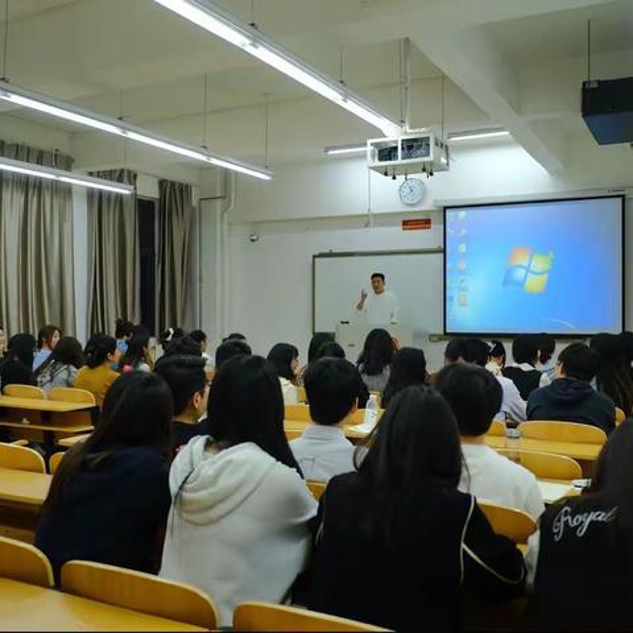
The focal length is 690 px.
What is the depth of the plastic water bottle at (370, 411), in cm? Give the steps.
Edge pixels: (375, 394), (368, 426)
Physical size ≈ 19.5 cm
Apparent size = sqrt((375 - 368)^2 + (426 - 394)^2) = 33 px
Depth = focal length * physical size / apparent size = 690 * 19.5 / 33 = 407.7 cm
